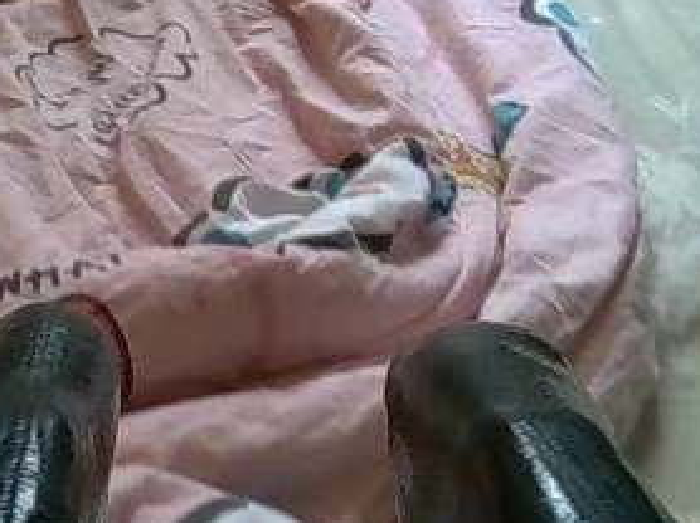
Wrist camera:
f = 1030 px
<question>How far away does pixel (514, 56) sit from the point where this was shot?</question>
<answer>73.5 cm</answer>
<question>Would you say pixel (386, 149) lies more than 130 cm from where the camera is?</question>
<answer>no</answer>
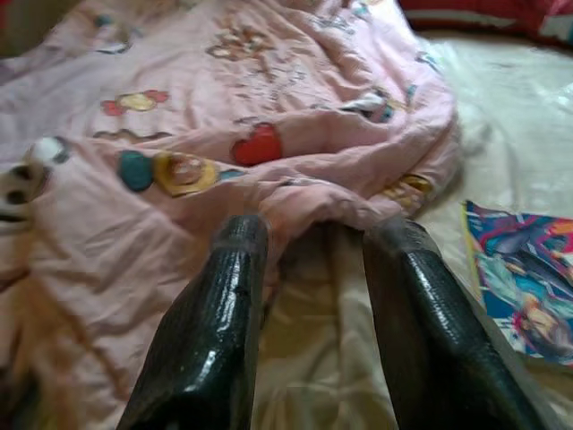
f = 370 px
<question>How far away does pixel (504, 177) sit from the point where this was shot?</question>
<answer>53.6 cm</answer>
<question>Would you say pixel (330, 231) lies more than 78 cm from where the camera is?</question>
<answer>no</answer>
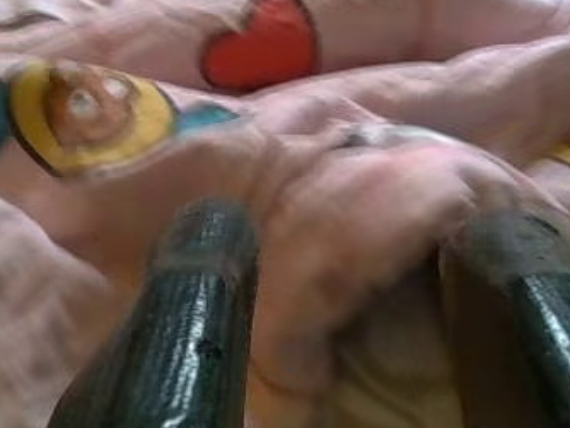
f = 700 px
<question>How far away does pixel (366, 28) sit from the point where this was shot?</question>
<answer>38.3 cm</answer>
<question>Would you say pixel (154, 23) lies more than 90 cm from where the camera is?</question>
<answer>no</answer>
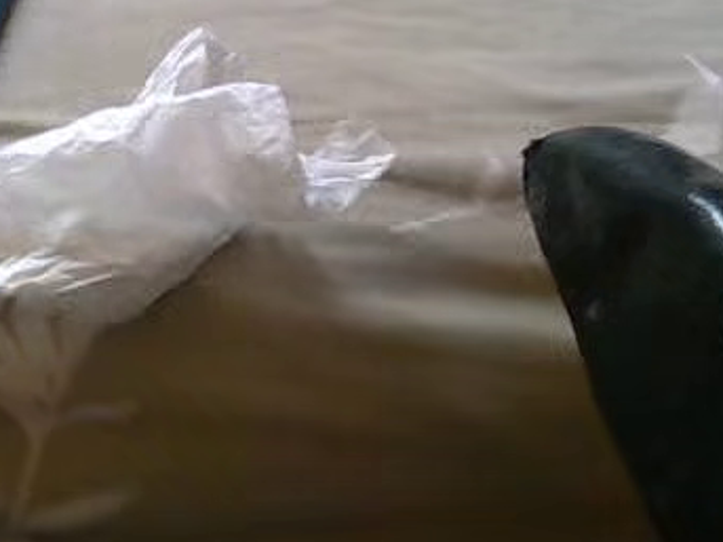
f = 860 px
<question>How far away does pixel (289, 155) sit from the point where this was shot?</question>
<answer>23.8 cm</answer>
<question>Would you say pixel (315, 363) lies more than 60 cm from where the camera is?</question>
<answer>no</answer>
